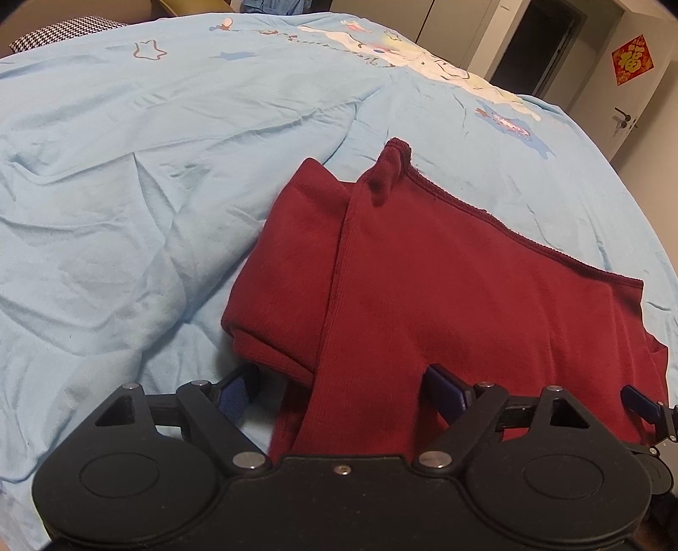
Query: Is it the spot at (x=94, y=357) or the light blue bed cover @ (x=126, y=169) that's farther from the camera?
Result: light blue bed cover @ (x=126, y=169)
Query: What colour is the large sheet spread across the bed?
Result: The sheet is light blue.
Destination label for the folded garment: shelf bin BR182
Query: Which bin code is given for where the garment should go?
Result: BR182
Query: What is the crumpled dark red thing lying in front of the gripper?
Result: A piece of fabric, likely clothing
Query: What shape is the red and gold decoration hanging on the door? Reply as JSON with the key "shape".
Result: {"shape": "diamond"}
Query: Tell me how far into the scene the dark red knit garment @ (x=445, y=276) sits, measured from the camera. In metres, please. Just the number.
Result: 0.208
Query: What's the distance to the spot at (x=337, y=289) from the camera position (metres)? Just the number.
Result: 0.149
